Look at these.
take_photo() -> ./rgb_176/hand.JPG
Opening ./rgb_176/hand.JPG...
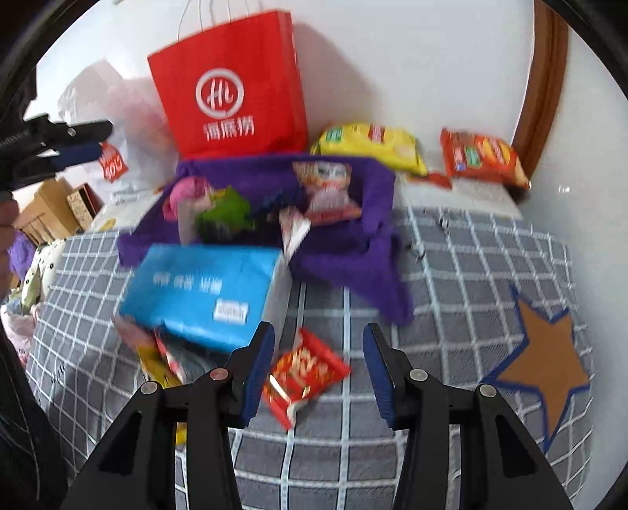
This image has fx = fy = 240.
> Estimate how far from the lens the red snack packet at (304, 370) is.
17.3 cm.
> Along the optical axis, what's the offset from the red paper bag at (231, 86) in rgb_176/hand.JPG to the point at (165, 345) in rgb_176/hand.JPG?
-11.7 cm.
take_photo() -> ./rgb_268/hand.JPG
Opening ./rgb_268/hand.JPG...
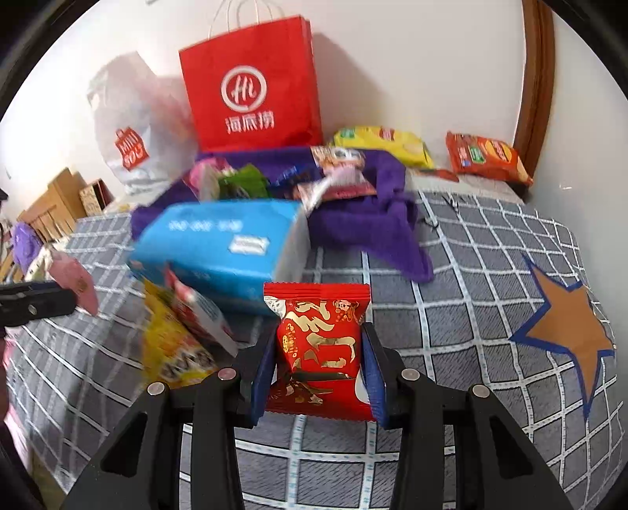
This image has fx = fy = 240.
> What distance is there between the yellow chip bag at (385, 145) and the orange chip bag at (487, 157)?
21.0 cm.
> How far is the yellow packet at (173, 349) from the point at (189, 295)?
4.1 cm.
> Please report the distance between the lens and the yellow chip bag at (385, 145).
36.4 cm.
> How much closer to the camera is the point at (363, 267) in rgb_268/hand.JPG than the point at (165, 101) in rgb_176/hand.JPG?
5.4 cm.
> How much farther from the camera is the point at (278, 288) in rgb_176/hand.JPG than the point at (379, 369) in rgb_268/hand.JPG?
11.2 cm.
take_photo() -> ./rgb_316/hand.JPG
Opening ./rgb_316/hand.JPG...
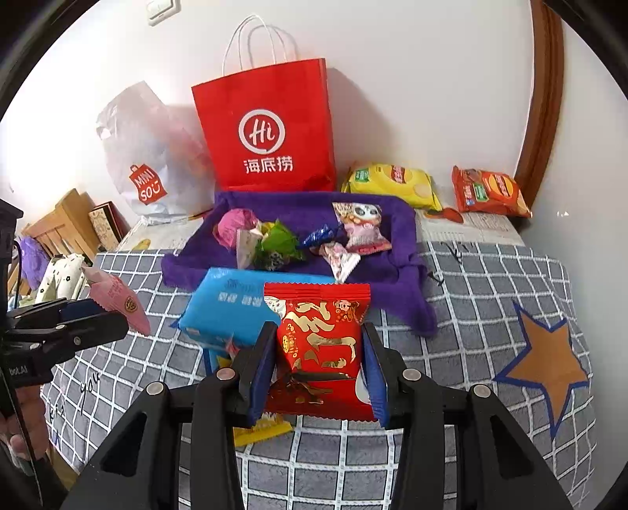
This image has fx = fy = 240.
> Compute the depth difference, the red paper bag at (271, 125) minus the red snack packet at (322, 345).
24.5 cm.
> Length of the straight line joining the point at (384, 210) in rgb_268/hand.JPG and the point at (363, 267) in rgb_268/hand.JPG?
7.5 cm.
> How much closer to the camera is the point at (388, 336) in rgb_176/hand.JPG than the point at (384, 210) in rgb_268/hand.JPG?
4.6 cm.
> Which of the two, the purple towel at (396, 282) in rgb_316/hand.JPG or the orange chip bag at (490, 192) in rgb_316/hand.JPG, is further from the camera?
The orange chip bag.
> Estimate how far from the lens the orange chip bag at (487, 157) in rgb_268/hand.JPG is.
34.5 cm.
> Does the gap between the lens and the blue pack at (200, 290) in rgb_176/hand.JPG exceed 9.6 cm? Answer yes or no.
Yes.
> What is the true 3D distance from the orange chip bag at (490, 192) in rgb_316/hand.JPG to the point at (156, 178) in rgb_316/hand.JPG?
68.5 cm.
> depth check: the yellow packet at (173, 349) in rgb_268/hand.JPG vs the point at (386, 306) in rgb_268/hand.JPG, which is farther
The point at (386, 306) in rgb_268/hand.JPG.
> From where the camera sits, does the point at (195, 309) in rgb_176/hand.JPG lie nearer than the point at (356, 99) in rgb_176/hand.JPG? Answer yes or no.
Yes.
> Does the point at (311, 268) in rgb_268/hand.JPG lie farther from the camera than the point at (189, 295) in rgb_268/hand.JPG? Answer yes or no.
Yes.
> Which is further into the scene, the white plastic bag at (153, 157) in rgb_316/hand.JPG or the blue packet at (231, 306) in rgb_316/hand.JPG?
The white plastic bag.
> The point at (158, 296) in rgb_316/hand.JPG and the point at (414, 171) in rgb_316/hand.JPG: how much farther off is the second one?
12.5 cm.
